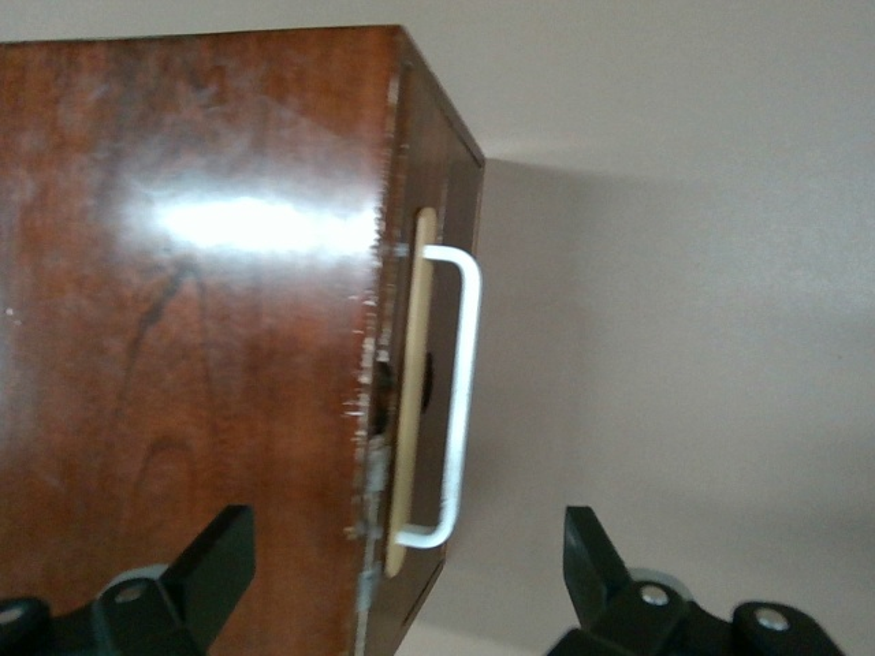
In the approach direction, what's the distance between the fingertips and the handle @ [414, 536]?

Approx. 112 millimetres

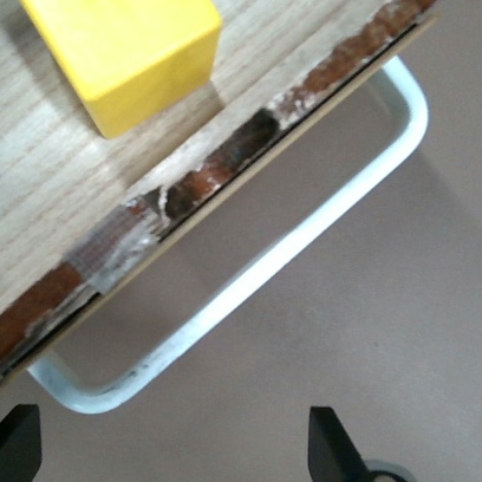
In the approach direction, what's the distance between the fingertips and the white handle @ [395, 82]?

Approx. 8 millimetres

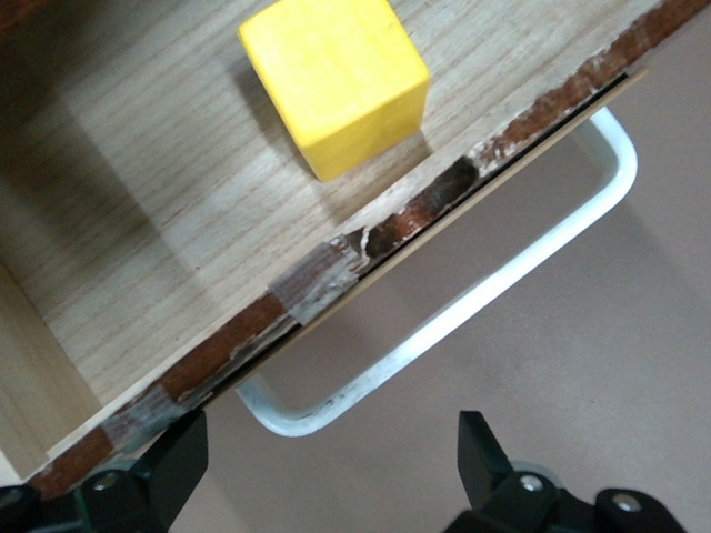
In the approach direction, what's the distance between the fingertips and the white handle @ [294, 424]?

Approx. 38 millimetres

